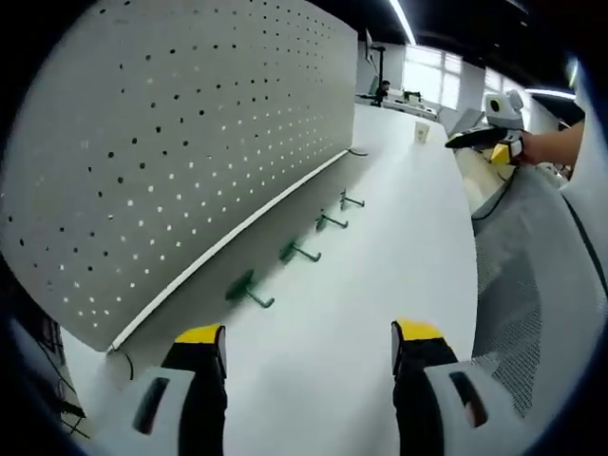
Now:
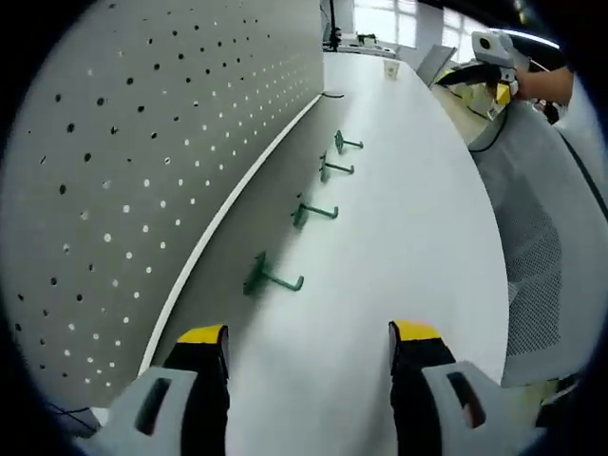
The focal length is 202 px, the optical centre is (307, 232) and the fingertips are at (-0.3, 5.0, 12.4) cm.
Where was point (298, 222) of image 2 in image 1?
[285, 258]
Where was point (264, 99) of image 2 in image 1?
[286, 150]
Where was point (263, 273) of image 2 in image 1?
[245, 288]
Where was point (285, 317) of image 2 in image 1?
[250, 326]
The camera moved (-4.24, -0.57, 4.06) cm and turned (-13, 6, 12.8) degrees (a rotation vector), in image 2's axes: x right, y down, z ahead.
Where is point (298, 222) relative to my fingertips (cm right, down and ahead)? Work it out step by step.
In image 1: (285, 258)
Lens distortion: small
Without the rotation = (285, 258) rotated by (13, -6, -12.8) degrees = (265, 219)
Disparity in x = 265 − 298 = -33 px
Pixels from centre = 265 − 307 = -42 px
Depth = (focal length × move right − pixels from centre × move ahead) ÷ disparity = (202 × (-4.24) − (-42) × 4.06) ÷ (-33) = (-856.48 − (-170.52)) ÷ (-33) = -685.96 ÷ (-33) = 20.8 cm
Right of the camera = (x − centre x) × depth ÷ focal length = (298 − 307) × 20.8 ÷ 202 = -0.9 cm
Down from the camera = (y − centre y) × depth ÷ focal length = (222 − 232) × 20.8 ÷ 202 = -1.0 cm
Offset = (right, down, depth) − fingertips = (-0.9, -1.0, 20.8) − (-0.3, 5.0, 12.4) = (-0.6, -6.0, 8.4) cm
Between the fingers? no
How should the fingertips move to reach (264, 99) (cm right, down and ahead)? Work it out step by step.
In image 1: (286, 150)
Lens distortion: too large to triangulate
Depth ≈ 22.7 cm
Right of the camera ≈ -5.8 cm
Down from the camera ≈ -18.2 cm
Offset = (right, down, depth) − fingertips = (-5.8, -18.2, 22.7) − (-0.3, 5.0, 12.4) = (-5.5, -23.2, 10.3) cm
Between the fingers? no
